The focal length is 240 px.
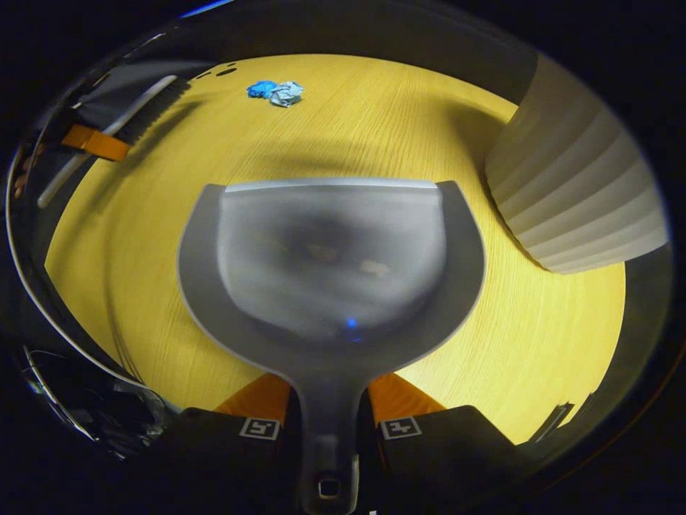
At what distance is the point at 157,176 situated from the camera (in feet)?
0.66

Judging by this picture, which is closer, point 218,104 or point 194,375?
point 194,375

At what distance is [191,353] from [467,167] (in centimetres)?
33.6

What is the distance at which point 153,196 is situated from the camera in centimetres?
19.1

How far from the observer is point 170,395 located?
12.9 cm

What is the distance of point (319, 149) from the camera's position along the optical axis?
207 millimetres

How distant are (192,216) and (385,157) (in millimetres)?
183

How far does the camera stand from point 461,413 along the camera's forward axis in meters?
0.06

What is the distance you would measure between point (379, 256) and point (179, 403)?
237 millimetres

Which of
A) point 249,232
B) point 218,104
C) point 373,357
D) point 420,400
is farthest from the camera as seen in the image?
point 218,104

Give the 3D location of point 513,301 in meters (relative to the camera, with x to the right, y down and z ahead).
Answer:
(0.154, 0.043, 0.160)

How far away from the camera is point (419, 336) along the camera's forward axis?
5.07 inches

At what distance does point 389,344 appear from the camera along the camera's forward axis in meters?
0.14

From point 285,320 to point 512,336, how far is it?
0.637 feet

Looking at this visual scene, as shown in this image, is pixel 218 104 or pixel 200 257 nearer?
pixel 200 257

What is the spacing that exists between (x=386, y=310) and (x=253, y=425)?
0.12 meters

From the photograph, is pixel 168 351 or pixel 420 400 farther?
pixel 168 351

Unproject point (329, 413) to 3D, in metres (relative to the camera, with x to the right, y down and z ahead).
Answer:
(-0.004, 0.084, 0.085)

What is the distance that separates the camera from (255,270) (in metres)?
0.16

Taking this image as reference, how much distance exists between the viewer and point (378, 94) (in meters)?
0.25

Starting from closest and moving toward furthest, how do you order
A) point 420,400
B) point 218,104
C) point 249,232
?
point 420,400, point 249,232, point 218,104

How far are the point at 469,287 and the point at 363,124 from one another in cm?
21.9

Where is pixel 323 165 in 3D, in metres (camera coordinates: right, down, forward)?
(-0.017, -0.098, 0.200)
